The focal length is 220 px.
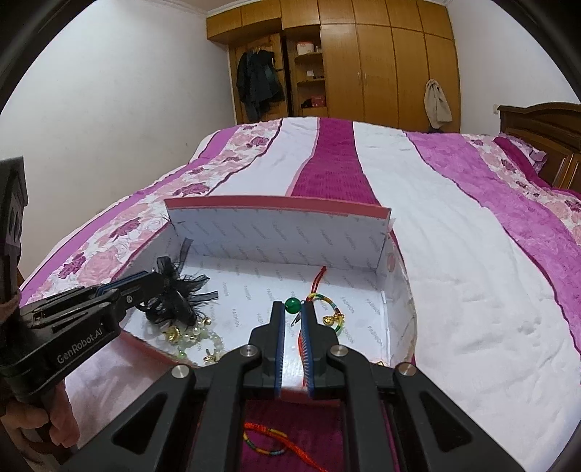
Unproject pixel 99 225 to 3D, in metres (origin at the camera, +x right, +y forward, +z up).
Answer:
(-0.528, 0.444, 0.075)

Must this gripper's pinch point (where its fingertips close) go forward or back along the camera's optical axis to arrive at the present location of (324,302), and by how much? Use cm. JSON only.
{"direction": "forward", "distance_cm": 8.2}

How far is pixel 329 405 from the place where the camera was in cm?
12.7

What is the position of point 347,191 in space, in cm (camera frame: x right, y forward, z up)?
(12.0, 44.8, 12.9)

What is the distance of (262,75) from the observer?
2.11 meters

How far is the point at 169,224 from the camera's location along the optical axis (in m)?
0.27

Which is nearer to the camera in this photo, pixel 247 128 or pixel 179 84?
pixel 247 128

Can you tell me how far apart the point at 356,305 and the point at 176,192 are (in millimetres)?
544

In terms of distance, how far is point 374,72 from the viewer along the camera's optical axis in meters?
1.65

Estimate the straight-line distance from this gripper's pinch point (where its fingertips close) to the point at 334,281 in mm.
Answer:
116

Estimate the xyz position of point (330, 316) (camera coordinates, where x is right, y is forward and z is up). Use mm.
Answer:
(36, 194, -58)

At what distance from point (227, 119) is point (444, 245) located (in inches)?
122.62

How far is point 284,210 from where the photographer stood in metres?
0.22

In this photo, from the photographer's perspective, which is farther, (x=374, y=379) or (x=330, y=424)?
(x=330, y=424)

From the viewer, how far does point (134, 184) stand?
1434 millimetres

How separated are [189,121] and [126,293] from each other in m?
2.44

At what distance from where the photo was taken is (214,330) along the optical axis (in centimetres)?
19.0

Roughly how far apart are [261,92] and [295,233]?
9.307 feet

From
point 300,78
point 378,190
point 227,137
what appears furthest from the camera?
point 300,78

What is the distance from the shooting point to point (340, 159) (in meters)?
0.72

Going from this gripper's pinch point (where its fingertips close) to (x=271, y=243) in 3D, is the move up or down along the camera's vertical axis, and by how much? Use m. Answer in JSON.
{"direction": "up", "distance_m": 0.047}

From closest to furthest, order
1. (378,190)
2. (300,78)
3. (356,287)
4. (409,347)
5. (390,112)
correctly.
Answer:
(409,347) → (356,287) → (378,190) → (390,112) → (300,78)

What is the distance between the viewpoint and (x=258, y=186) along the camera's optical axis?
0.51 metres

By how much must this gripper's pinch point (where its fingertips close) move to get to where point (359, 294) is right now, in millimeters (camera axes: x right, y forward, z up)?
(69, 88, -6)

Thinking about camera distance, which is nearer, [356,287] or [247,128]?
[356,287]

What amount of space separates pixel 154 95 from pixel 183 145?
655 millimetres

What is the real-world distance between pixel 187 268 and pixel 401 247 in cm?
28.1
